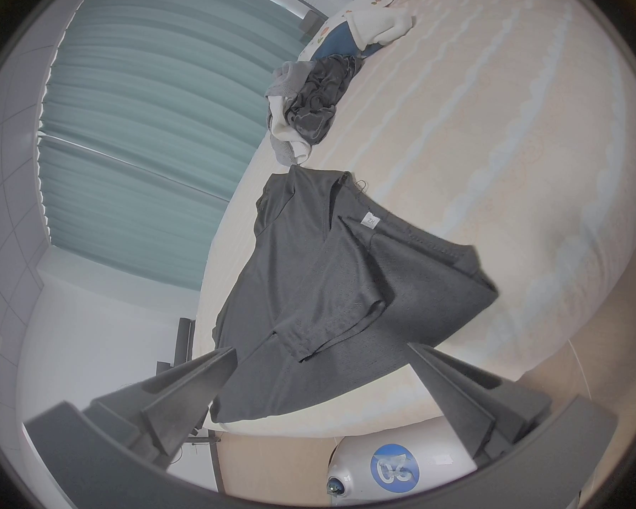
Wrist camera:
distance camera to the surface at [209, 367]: 6 cm
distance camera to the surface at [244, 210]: 70 cm
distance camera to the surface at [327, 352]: 16 cm
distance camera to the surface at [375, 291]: 13 cm
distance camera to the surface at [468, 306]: 9 cm
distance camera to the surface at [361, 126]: 24 cm
